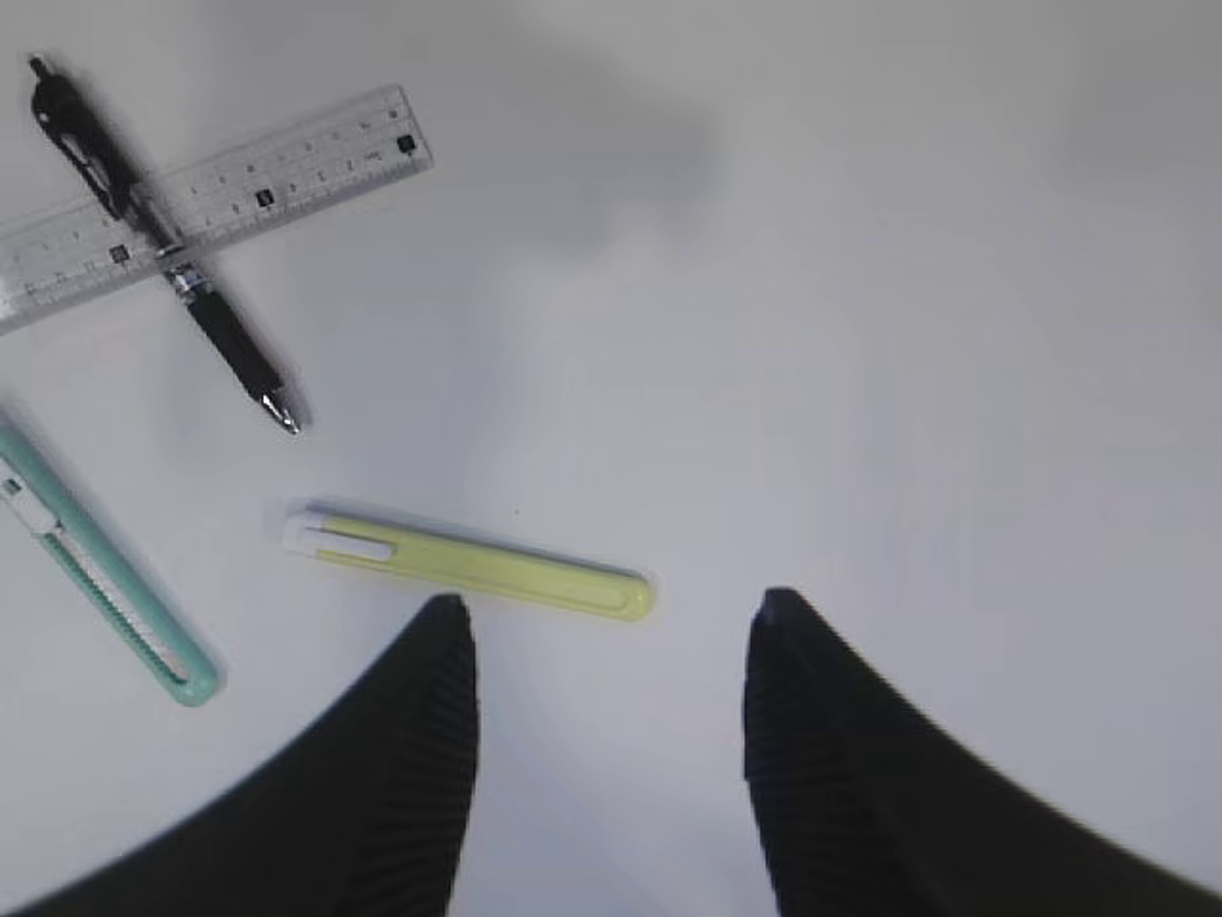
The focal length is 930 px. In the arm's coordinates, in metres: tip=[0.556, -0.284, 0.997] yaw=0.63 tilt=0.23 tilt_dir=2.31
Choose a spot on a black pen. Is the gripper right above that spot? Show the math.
Black pen: at (73, 128)
Going straight down, the gripper lands at: (608, 376)
Gap right in the image ≈ -0.174 m
Gap up in the image ≈ 0.081 m
Image right, in the arm's axes = (cos(yaw), sin(yaw)) = (cos(0.63), sin(0.63)) = (0.808, 0.589)
Image up, in the arm's axes = (-sin(yaw), cos(yaw)) = (-0.589, 0.808)
Move = gap right × image right + gap up × image up = -0.174 × (0.808, 0.589) + 0.081 × (-0.589, 0.808) = (-0.188, -0.037) m
New position = tip + move = (0.556, -0.284) + (-0.188, -0.037) = (0.368, -0.321) m
Length of the move = √((-0.188)² + (-0.037)²) = 0.192 m
Lined up (within 0.02 m)? 0.192 ≥ 0.02, so no
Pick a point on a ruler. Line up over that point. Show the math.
Ruler: at (69, 256)
Going straight down, the gripper lands at: (608, 376)
Gap right in the image ≈ -0.175 m
Gap up in the image ≈ 0.040 m
Image right, in the arm's axes = (cos(yaw), sin(yaw)) = (cos(0.63), sin(0.63)) = (0.808, 0.589)
Image up, in the arm's axes = (-sin(yaw), cos(yaw)) = (-0.589, 0.808)
Move = gap right × image right + gap up × image up = -0.175 × (0.808, 0.589) + 0.040 × (-0.589, 0.808) = (-0.165, -0.071) m
New position = tip + move = (0.556, -0.284) + (-0.165, -0.071) = (0.391, -0.355) m
Length of the move = √((-0.165)² + (-0.071)²) = 0.180 m
Lined up already (within 0.02 m)? 0.180 ≥ 0.02, so no
